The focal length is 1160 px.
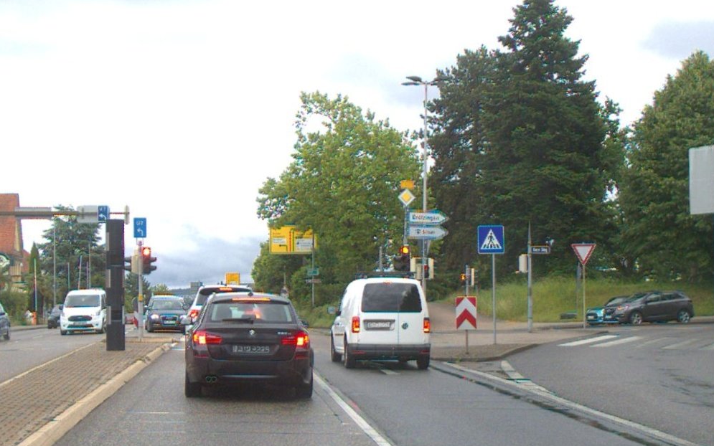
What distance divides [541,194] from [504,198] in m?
3.07

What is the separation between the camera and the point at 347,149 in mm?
70218

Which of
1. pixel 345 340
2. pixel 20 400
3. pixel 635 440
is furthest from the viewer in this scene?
pixel 345 340

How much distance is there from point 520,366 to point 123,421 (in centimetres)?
1294

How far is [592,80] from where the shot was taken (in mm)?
77191

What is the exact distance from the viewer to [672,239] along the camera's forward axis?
231ft

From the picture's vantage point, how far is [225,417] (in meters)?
13.7

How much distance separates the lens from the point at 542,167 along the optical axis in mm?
76244

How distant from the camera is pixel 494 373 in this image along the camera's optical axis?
73.6 ft

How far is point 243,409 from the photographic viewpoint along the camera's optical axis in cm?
1481

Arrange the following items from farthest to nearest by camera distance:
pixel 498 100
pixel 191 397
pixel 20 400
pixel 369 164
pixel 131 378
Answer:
pixel 498 100, pixel 369 164, pixel 131 378, pixel 191 397, pixel 20 400

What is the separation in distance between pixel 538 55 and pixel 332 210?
17516 mm

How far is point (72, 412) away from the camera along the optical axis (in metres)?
12.9

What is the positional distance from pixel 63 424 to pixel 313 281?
64.7 metres

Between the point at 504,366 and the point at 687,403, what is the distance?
808 cm

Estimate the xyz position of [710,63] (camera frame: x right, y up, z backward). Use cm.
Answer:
(2141, 921, -7294)

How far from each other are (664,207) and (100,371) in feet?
179

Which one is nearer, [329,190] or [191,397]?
[191,397]

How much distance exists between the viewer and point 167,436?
1190cm

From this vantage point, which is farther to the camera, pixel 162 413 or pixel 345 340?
pixel 345 340

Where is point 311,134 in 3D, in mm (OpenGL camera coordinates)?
(-2819, 5138, -71244)

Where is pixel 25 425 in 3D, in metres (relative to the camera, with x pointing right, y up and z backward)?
(-3.31, -1.93, -11.29)

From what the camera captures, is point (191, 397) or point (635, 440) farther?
point (191, 397)
